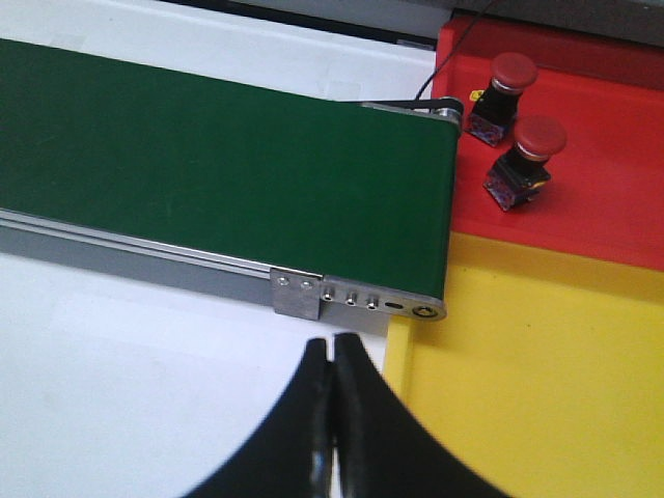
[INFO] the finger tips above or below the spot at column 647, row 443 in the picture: Above
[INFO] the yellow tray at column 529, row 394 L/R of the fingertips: Right
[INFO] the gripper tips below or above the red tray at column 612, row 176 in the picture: Below
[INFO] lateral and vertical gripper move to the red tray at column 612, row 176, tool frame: 248 millimetres to the right, 40 millimetres down
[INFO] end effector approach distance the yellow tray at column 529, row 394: 198 millimetres
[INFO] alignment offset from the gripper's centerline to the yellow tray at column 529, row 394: 135 millimetres to the right, 156 millimetres down
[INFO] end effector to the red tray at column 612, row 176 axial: 355 millimetres
